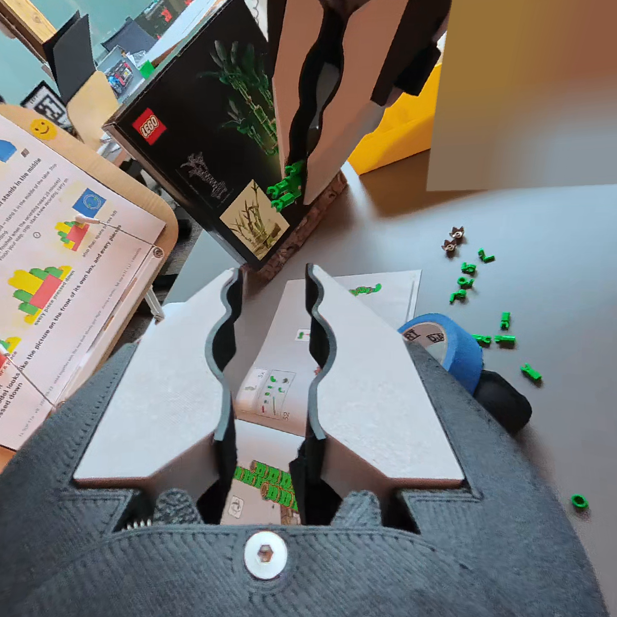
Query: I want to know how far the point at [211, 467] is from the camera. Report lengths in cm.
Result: 7.1
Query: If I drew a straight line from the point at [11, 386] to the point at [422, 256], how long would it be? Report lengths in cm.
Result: 42.8
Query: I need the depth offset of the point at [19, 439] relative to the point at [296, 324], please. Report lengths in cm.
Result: -12.6
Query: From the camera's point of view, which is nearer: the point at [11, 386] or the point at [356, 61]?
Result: point at [356, 61]
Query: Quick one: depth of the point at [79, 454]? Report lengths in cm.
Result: 6.4
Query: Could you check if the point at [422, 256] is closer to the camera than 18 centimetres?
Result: No
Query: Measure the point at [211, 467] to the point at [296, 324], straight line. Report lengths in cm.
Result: 36.6
